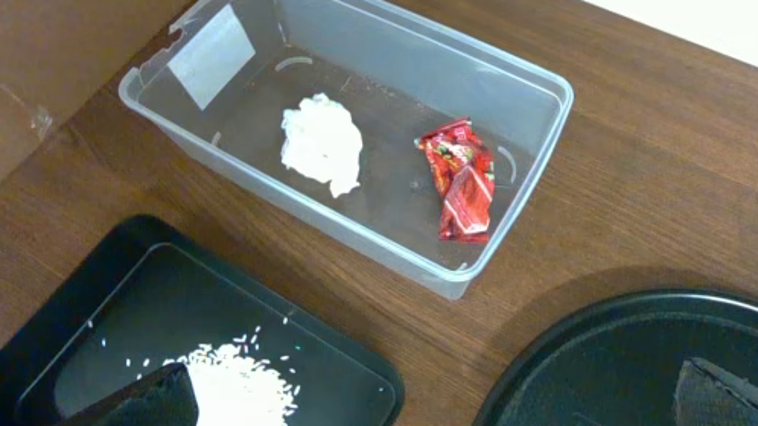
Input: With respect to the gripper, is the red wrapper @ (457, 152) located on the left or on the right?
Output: right
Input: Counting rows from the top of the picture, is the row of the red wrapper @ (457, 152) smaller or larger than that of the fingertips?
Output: Smaller.
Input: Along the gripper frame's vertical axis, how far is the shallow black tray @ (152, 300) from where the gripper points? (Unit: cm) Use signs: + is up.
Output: -16.8
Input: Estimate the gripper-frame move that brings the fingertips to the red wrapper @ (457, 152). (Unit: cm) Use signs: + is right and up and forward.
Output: [1.4, -7.0, 33.6]
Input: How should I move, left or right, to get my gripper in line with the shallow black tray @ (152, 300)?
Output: left
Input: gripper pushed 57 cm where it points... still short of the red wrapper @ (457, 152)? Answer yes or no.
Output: No.
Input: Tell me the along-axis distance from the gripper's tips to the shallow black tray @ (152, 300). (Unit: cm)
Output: 25.6
